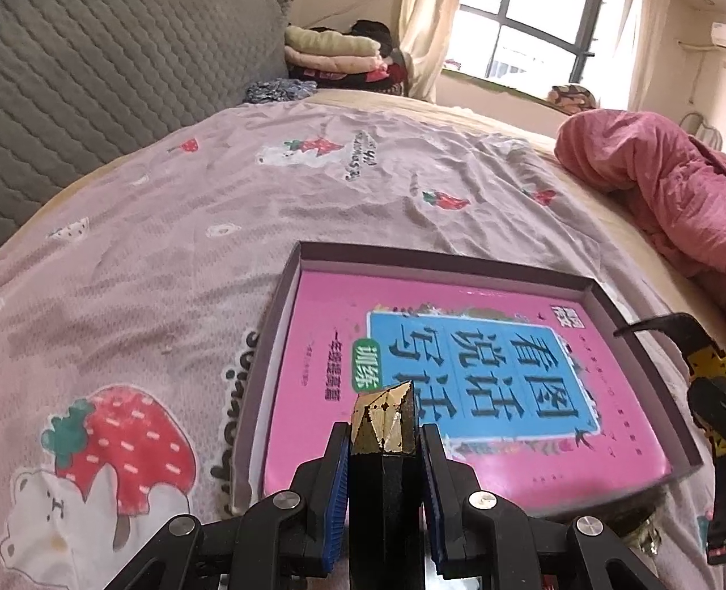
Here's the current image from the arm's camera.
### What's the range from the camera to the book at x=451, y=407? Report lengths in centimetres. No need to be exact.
about 21 centimetres

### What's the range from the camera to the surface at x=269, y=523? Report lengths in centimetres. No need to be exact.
about 6 centimetres

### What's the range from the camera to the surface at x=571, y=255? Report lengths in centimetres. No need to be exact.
about 43 centimetres

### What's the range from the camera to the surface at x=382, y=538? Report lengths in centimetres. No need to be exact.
about 8 centimetres

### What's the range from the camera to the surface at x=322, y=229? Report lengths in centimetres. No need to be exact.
about 38 centimetres

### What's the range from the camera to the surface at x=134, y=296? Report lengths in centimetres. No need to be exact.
about 25 centimetres

